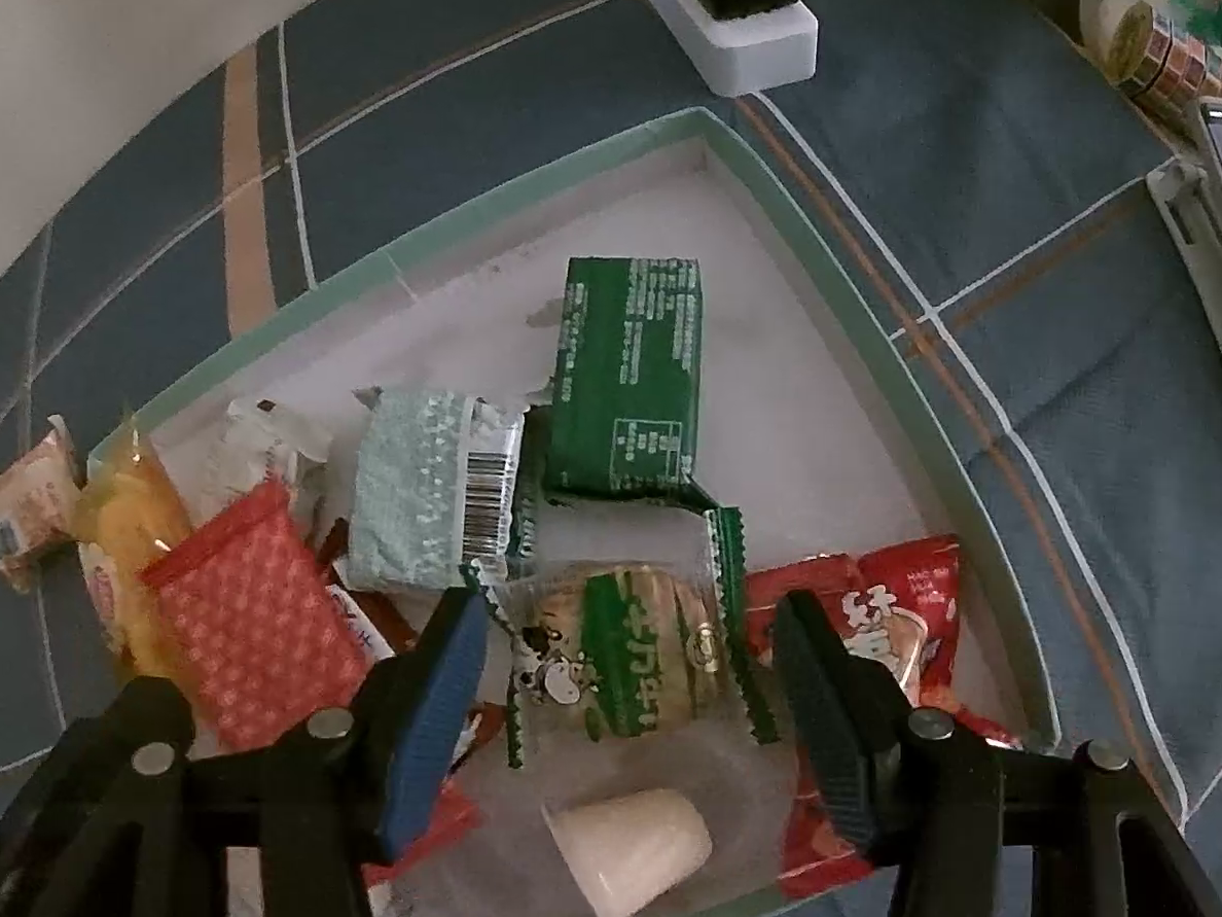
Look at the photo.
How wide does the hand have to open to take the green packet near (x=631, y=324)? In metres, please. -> roughly 0.041 metres
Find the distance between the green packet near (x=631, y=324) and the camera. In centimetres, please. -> Approximately 18.0 centimetres.
